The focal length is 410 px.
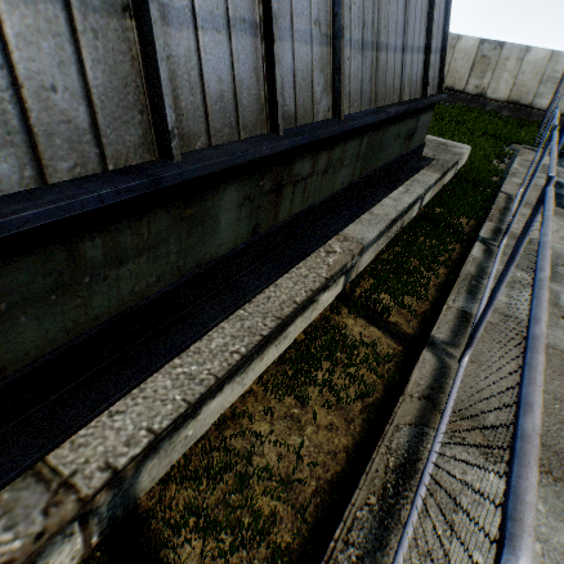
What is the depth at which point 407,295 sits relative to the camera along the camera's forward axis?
602 centimetres

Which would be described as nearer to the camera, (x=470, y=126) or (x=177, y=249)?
(x=177, y=249)

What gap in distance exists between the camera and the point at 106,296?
3050mm

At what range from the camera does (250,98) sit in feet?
12.1

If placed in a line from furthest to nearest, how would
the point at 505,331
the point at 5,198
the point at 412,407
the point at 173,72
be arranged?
1. the point at 505,331
2. the point at 412,407
3. the point at 173,72
4. the point at 5,198

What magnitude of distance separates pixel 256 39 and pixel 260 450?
364cm

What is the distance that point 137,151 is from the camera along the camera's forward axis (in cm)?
280

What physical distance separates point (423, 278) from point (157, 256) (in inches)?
177

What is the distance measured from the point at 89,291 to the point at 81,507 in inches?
51.9

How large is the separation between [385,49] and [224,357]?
545 cm

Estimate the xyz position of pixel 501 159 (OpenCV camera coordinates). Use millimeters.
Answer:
(7434, -4182, 13616)

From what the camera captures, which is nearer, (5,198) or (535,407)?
(535,407)

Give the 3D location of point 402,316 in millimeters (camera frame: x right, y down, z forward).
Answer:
(1639, 452, 5596)

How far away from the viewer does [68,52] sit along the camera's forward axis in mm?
2277

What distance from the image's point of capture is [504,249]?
7483 millimetres

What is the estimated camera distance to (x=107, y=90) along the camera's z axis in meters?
2.52

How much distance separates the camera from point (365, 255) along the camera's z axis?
5958 millimetres

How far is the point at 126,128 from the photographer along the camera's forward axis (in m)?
2.69

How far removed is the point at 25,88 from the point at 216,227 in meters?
1.97

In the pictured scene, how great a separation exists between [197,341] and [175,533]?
141 centimetres

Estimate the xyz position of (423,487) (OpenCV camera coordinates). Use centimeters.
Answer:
(106, 154, 316)

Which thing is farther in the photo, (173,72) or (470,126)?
(470,126)

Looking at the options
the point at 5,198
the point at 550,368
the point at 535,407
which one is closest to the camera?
the point at 535,407
